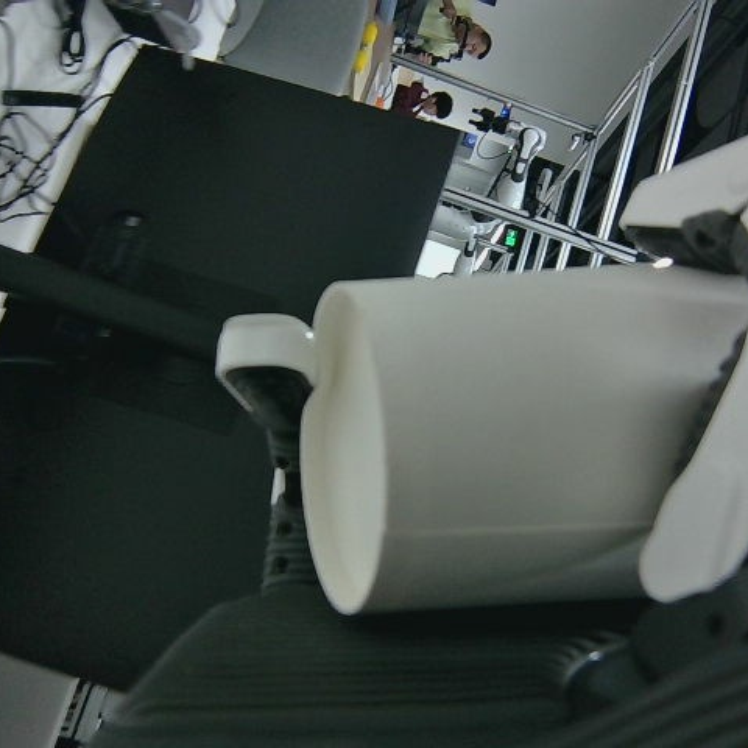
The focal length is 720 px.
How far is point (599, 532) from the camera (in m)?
0.11
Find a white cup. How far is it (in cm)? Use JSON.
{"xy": [494, 419], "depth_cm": 11.0}
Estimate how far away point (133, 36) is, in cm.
88.9
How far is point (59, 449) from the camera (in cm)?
58.7
